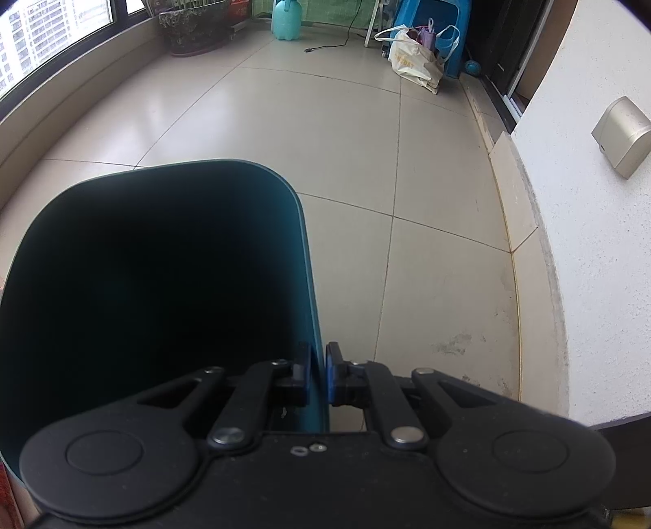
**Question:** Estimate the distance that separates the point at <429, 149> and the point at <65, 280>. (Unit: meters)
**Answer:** 0.760m.

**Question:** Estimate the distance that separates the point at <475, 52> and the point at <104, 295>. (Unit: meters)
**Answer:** 1.463m.

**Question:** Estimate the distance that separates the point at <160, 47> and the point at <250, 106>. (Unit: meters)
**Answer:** 0.742m.

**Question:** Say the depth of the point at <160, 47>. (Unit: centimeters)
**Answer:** 86.4cm.

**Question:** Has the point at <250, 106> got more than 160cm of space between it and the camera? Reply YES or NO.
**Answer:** NO.

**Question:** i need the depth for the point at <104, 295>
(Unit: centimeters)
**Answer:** 21.3cm.

